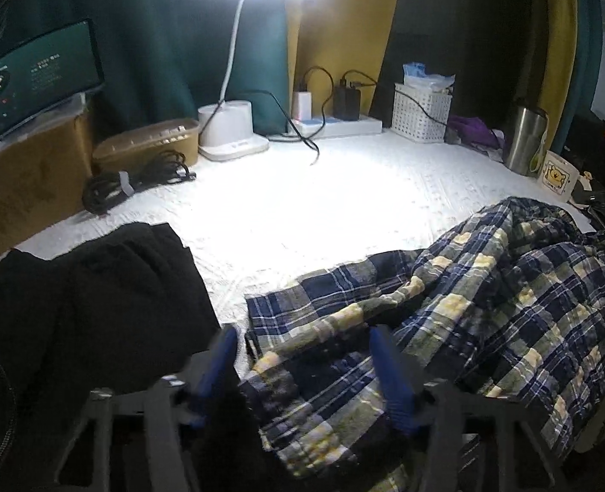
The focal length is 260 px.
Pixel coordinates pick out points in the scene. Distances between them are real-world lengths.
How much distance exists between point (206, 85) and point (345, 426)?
461mm

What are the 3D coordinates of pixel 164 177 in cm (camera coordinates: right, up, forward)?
(-17.7, 8.9, 29.7)

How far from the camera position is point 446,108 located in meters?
0.439

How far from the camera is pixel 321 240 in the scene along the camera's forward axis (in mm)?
225

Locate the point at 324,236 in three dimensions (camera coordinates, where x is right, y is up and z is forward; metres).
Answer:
(0.019, 0.009, 0.230)

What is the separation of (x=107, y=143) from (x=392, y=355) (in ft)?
1.430

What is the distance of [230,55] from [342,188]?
267 mm

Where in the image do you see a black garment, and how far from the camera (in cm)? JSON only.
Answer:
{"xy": [93, 305], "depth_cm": 13.6}

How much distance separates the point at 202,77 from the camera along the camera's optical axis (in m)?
0.339

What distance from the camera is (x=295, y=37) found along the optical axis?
0.316 m

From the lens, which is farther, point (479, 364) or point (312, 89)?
point (312, 89)

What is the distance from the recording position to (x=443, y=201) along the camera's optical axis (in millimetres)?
296

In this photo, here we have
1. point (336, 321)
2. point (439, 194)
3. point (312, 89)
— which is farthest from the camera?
point (312, 89)

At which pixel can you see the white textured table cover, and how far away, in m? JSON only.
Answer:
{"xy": [307, 211], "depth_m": 0.260}

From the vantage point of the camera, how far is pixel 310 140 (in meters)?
0.425

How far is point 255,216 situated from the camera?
0.248 metres

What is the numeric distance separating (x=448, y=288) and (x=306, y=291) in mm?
78

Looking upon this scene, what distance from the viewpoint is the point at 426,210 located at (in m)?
0.275

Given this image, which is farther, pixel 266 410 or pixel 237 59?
pixel 237 59
